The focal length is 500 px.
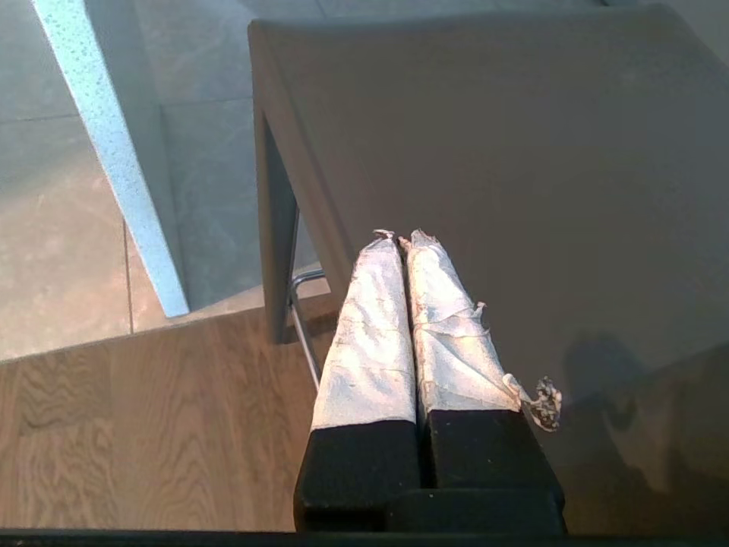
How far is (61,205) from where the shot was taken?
0.976 metres

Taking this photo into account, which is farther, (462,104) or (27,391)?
(27,391)

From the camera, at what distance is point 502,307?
278 mm

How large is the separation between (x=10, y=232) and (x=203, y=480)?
615mm

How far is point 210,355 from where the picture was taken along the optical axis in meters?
0.839

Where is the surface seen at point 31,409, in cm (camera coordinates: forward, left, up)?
(75.7, 52.2, -21.3)

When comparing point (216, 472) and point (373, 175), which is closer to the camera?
point (373, 175)

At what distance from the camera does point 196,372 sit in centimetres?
82.0

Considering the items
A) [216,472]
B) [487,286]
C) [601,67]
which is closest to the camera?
[487,286]

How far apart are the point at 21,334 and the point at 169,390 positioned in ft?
0.911

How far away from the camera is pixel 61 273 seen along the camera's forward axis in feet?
2.927

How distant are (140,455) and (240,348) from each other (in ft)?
0.739

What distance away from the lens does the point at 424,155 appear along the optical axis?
0.335m

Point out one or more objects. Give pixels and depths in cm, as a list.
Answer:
- seat (553, 152): 35.3 cm

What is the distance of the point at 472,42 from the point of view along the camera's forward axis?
41.7 centimetres

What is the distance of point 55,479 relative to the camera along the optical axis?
70.7 cm

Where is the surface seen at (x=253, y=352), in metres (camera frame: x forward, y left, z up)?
(0.854, 0.193, -0.138)

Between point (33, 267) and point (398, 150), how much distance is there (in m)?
0.845
